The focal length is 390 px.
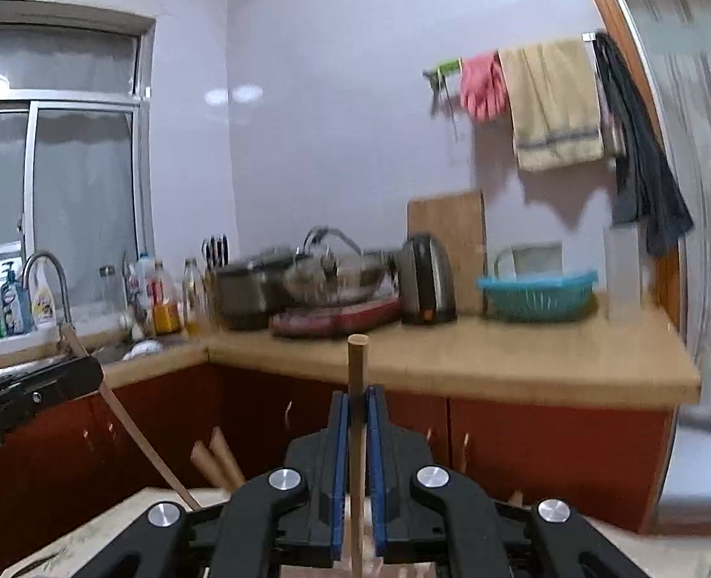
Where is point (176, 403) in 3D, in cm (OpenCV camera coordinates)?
(-49.4, 31.0, 96.3)

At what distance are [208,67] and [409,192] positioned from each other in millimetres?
1330

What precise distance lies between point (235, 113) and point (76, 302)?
117.4 cm

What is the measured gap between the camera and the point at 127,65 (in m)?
1.498

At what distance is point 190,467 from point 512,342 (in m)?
0.914

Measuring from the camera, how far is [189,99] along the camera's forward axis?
1617 mm

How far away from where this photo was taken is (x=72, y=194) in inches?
53.99

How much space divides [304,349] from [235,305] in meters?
0.417

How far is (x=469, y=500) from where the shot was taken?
0.070 metres

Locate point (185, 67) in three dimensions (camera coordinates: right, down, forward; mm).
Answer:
(-838, -1105, 1584)

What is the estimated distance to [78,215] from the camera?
139.5cm

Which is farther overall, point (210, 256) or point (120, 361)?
point (210, 256)

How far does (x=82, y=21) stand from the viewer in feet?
3.887

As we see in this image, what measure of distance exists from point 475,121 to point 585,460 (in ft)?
3.192

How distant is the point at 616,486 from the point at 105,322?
1.623m

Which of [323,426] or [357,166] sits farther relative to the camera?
[357,166]

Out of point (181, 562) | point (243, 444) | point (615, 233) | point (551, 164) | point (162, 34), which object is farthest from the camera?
point (162, 34)

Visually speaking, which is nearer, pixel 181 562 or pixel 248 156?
pixel 181 562

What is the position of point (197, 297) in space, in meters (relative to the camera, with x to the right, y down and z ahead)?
(-0.537, 0.025, 1.259)

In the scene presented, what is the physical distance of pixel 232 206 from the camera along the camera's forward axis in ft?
5.952

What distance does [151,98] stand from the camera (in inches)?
57.51

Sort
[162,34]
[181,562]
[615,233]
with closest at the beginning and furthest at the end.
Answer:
[181,562]
[615,233]
[162,34]

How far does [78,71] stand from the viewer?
4.278 ft
